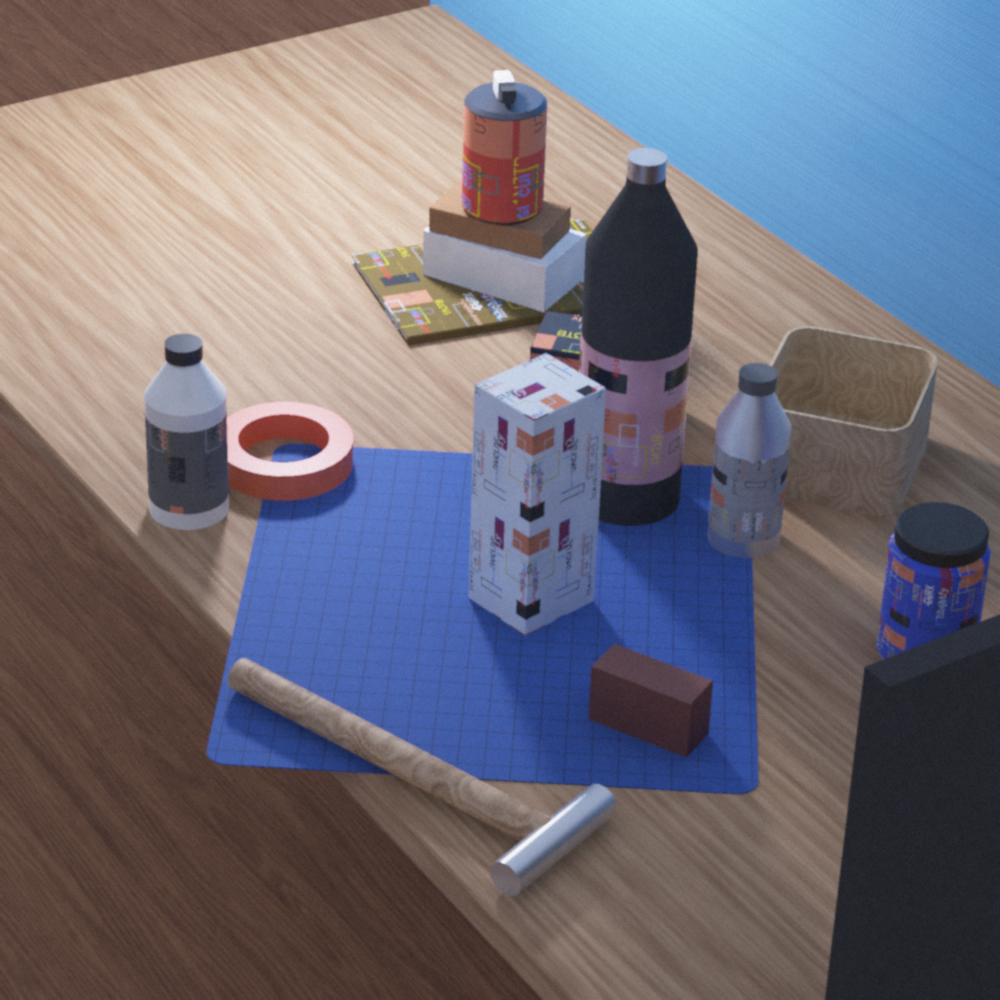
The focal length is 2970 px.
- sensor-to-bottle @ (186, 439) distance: 234 cm
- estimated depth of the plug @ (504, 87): 261 cm
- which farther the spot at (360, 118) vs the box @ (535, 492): the spot at (360, 118)
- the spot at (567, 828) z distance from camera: 205 cm
